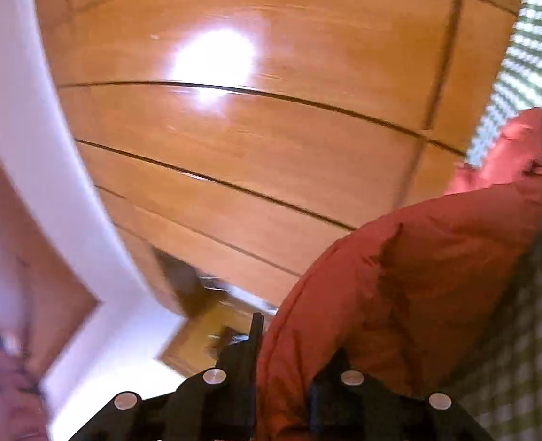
Input: Is pixel (96, 277) located more distant from the camera compared to pixel (229, 8)? True or false?
Output: true
Input: Is pixel (439, 122) at a shallower depth than pixel (72, 245)? True or false?
Output: true
Input: Estimate the distance from the camera to pixel (29, 223). Measure in cm. Round it. Write numbers in words.
Output: one hundred sixty-three centimetres
